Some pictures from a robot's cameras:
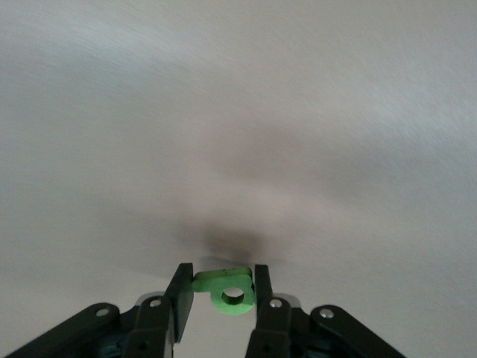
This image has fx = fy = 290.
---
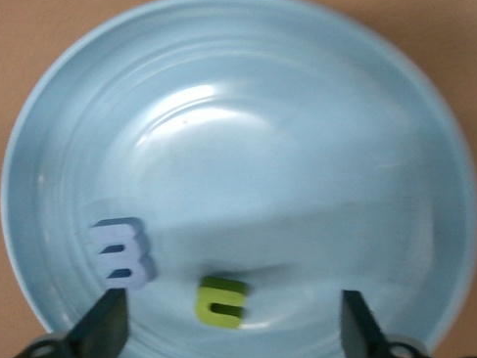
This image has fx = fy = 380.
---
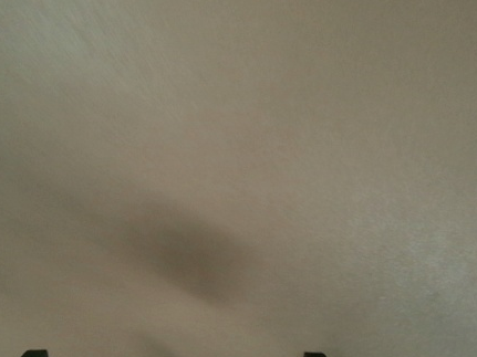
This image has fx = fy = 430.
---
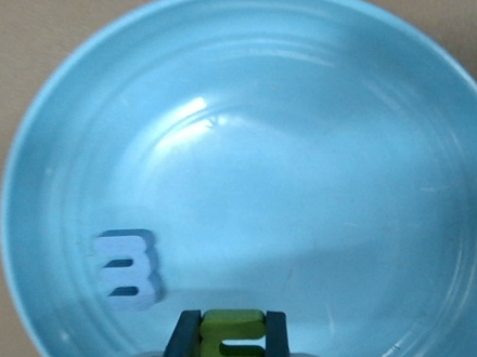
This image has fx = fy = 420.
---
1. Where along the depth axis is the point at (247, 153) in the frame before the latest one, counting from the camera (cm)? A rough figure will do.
20
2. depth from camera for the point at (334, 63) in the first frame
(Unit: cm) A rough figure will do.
14
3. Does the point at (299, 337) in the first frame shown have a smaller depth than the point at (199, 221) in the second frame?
yes
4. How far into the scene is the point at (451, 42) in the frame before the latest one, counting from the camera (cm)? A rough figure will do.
21
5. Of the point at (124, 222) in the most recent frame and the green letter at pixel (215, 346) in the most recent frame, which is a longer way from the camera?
point at (124, 222) in the most recent frame
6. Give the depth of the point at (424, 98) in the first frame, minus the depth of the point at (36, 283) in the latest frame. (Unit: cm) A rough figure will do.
-4
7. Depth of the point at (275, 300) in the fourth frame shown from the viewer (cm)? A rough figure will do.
18
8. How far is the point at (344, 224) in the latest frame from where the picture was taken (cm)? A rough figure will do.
17
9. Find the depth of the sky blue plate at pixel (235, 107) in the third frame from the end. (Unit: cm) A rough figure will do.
16
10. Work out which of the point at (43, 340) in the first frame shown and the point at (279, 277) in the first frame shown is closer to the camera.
point at (43, 340) in the first frame shown
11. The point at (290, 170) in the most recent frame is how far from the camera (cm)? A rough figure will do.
17
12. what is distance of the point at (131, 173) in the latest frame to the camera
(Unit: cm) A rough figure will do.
18
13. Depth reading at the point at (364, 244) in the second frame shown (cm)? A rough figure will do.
18
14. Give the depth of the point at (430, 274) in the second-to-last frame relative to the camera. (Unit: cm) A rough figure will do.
21
